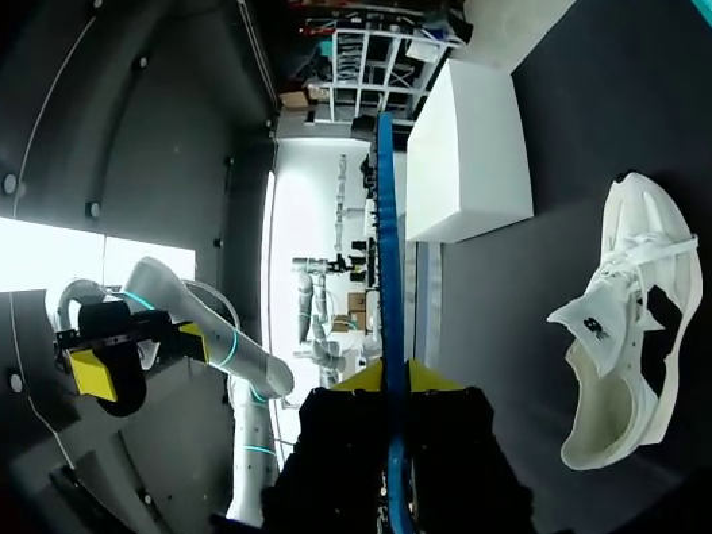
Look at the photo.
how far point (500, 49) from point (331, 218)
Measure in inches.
Estimated: 138.7 inches.
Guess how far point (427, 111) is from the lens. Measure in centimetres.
Point (427, 111) sits about 54.7 centimetres away.
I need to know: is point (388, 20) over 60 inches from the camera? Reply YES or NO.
YES.
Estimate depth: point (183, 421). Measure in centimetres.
Close to 289.8 centimetres.
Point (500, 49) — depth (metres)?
1.530 metres from the camera.
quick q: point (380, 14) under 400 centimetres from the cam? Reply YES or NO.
YES.
